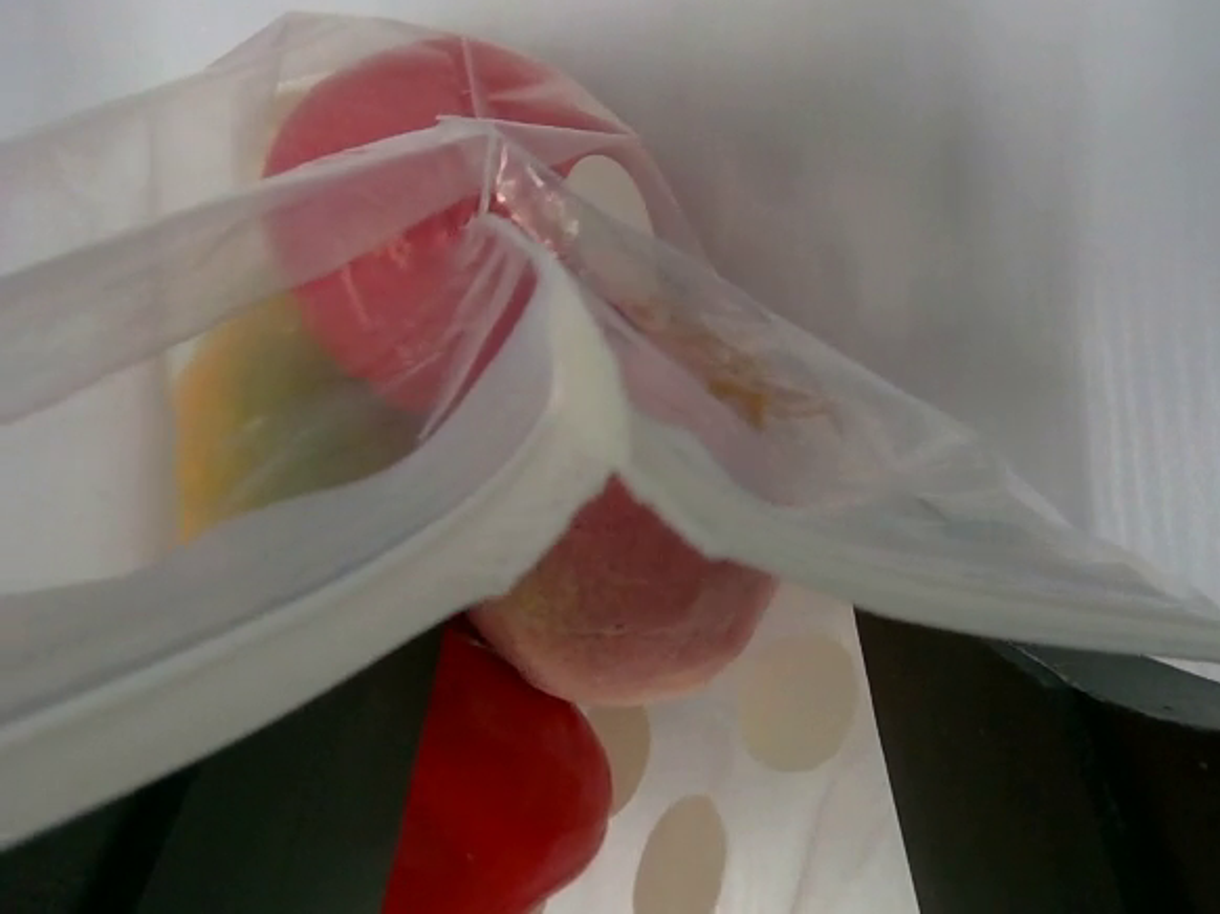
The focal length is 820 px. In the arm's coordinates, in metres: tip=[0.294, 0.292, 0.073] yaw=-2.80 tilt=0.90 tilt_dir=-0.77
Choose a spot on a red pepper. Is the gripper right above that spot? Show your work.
Red pepper: at (510, 778)
Spot straight below the gripper: (650, 529)
Gap right in the image: about -0.013 m
Gap up in the image: about -0.039 m
Image right, in the arm's axes = (cos(yaw), sin(yaw)) = (cos(-2.80), sin(-2.80)) = (-0.942, -0.335)
Image up, in the arm's axes = (-sin(yaw), cos(yaw)) = (0.335, -0.942)
Move = gap right * image right + gap up * image up = -0.013 * (-0.942, -0.335) + (-0.039) * (0.335, -0.942) = (-0.001, 0.041) m
Target = tip + move = (0.294, 0.292) + (-0.001, 0.041) = (0.293, 0.333) m
Length of the move = sqrt((-0.001)^2 + 0.041^2) = 0.041 m
Lined up (within 0.02 m)? 0.041 >= 0.02, so no
